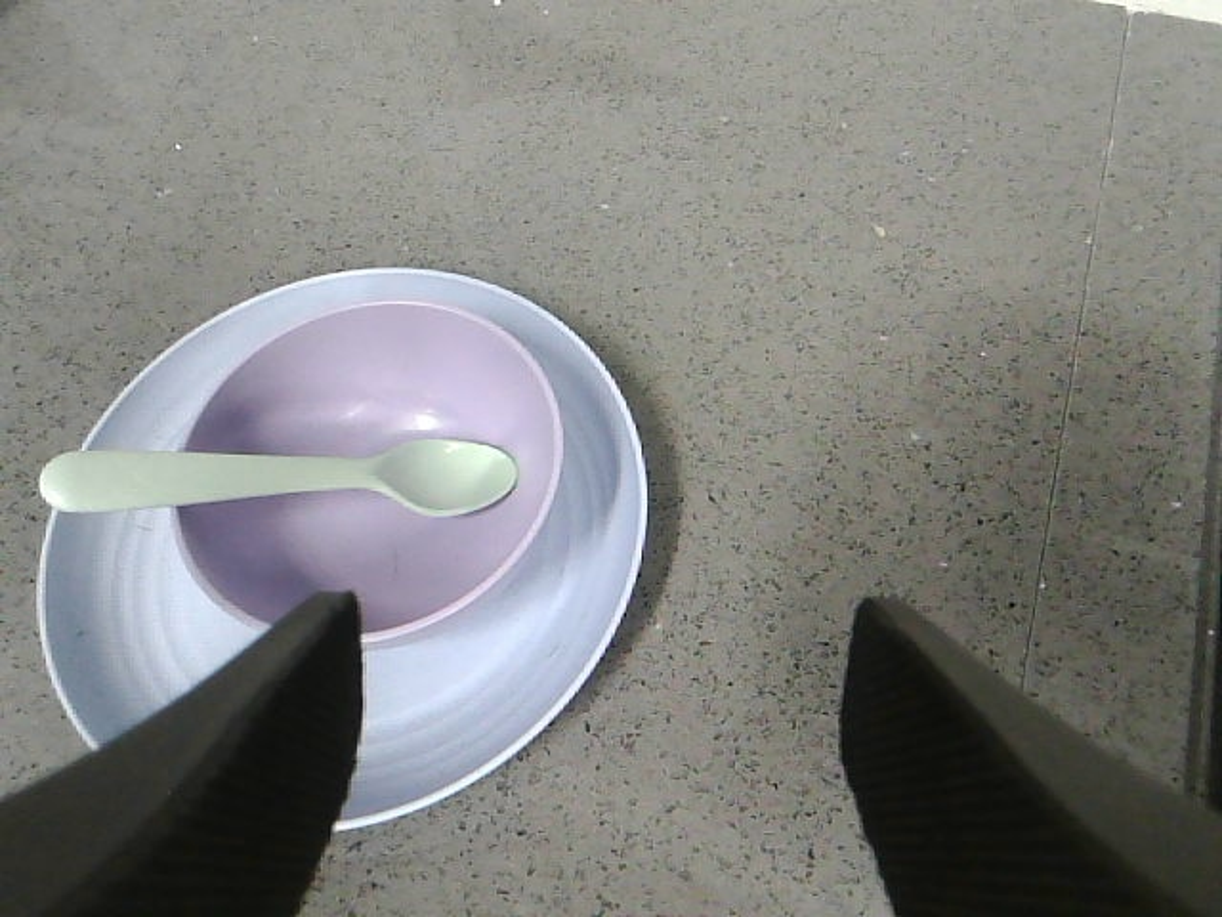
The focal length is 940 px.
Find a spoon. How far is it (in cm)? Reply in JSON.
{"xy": [434, 476], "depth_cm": 36.2}
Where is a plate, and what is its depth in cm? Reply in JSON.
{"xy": [468, 688], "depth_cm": 33.5}
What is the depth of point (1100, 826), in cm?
7.1
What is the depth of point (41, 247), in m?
0.470
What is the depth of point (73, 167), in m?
0.502
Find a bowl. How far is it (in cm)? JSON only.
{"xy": [371, 377], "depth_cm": 38.4}
